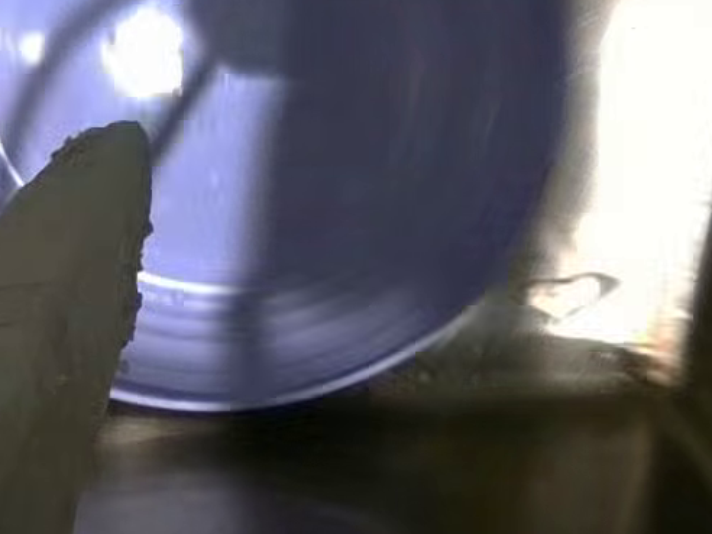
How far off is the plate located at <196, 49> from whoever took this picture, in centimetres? Depth: 27.4 centimetres.
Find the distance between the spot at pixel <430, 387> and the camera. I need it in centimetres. 30.1 centimetres or so.
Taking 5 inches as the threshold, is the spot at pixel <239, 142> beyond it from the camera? yes
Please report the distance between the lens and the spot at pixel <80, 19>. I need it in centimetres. 27.2 centimetres, roughly.
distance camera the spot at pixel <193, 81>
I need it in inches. I'd estimate 10.9 inches.
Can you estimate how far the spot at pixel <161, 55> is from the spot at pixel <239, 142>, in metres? It comes to 0.034 metres.
